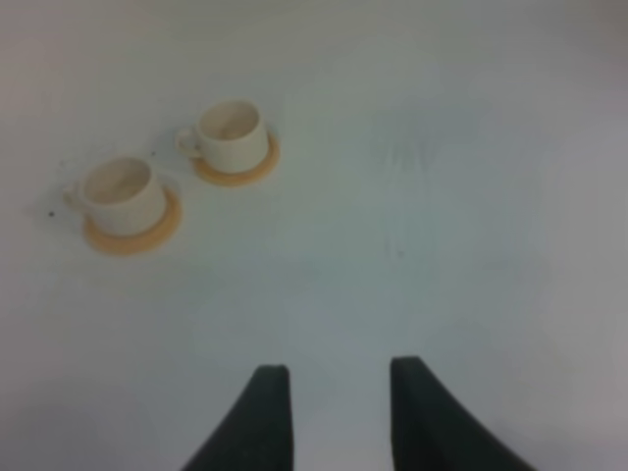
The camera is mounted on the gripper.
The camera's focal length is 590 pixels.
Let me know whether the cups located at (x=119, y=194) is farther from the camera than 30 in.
No
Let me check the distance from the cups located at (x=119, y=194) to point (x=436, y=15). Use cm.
37.5
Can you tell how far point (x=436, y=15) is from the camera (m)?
0.614
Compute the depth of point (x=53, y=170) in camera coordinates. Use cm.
50.2
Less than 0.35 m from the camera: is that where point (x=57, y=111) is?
No
